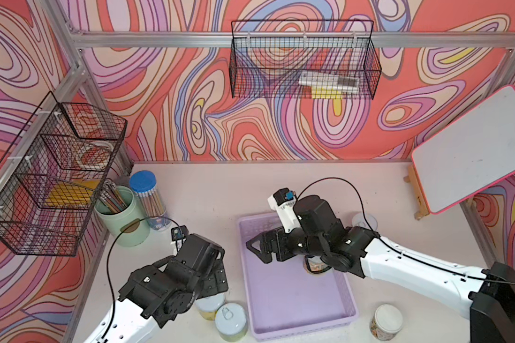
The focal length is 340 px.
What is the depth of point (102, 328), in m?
0.462
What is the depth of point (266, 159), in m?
1.258
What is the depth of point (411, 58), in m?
0.981
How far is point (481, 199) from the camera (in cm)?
113.1
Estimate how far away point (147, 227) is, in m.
1.029
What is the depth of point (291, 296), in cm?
91.5
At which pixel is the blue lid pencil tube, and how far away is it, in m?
(143, 182), 0.908 m
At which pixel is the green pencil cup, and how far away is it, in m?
(118, 209), 0.939 m
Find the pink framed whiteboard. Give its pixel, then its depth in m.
(451, 166), 1.103 m
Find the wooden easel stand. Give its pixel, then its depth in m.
(424, 210), 1.035 m
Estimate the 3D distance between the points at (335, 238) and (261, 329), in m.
0.385
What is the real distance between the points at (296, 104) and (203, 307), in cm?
66.3
